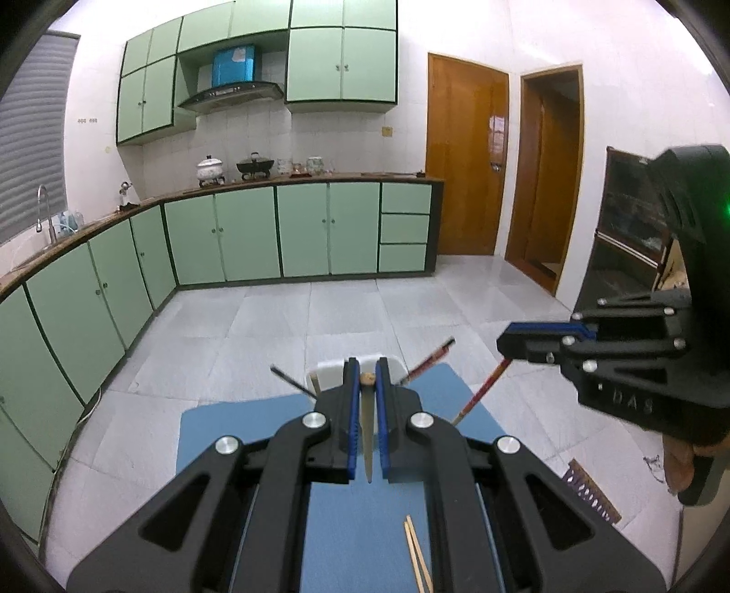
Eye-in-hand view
Q: Which is the more faraway one, the surface at (568, 132) or the surface at (180, 437)?
A: surface at (568, 132)
Q: Checking: how far is the surface at (323, 433) from the surface at (455, 77)? (Unit: m) No need to be exact. Just the number.
A: 2.9
Q: 0.7 metres: is the surface at (380, 531) farther than that from the camera?
A: nope
Q: Estimate the camera's range to the surface at (540, 174). (Unit: m) No need to be exact. Just the number.
A: 2.3
Q: distance from camera to the surface at (161, 316)? (Unit: m) No need to be exact. Just the number.
A: 1.6
Q: Of the surface at (323, 433) and the surface at (455, 77), which has the smaller depth?
A: surface at (323, 433)
